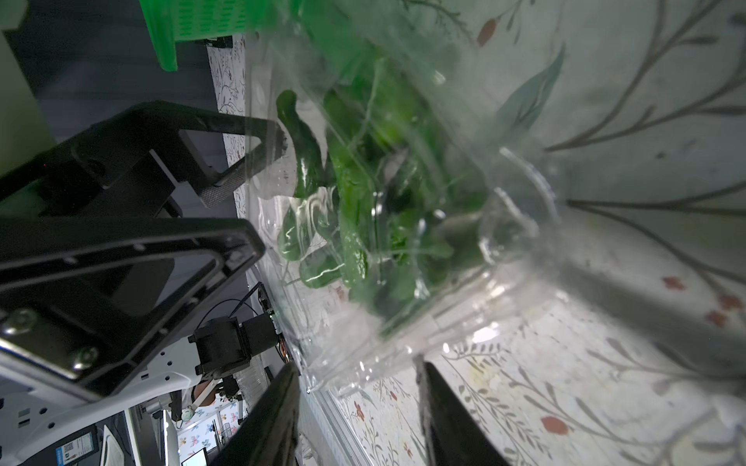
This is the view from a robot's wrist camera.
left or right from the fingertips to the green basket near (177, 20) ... Left
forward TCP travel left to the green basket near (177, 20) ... 133 millimetres
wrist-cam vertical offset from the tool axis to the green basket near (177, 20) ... Up 123 millimetres
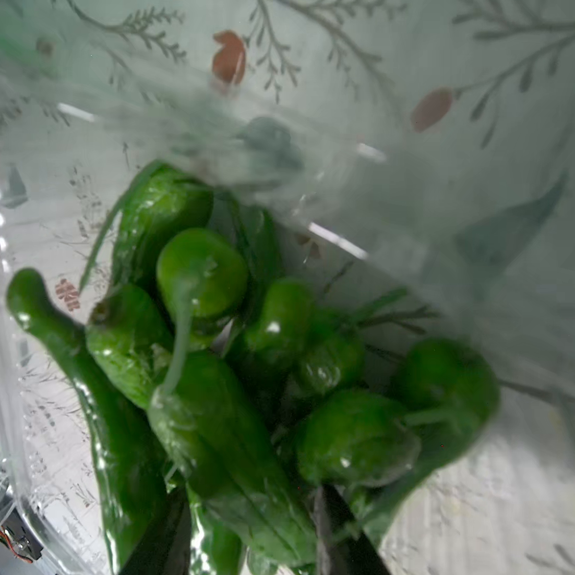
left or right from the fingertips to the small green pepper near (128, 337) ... Left
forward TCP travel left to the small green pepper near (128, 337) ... 10 millimetres
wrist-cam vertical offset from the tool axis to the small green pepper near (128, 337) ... Up 44 millimetres
